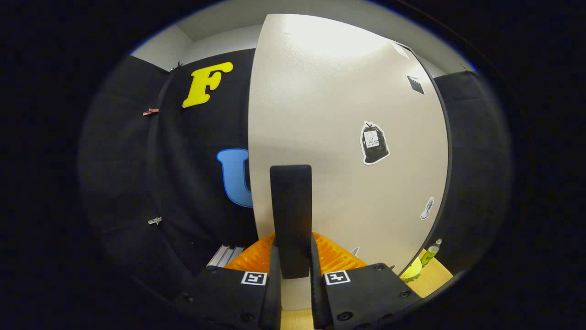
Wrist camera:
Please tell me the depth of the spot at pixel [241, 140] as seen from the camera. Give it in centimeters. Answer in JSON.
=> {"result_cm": 58.5}
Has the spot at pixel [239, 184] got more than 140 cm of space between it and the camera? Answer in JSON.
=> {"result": false}
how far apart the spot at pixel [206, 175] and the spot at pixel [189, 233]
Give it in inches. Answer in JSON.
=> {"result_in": 15.7}
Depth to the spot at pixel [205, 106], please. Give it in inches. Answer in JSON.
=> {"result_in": 21.2}
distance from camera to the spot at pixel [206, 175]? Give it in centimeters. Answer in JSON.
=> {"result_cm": 58.2}
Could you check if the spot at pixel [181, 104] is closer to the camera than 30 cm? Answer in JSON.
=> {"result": false}
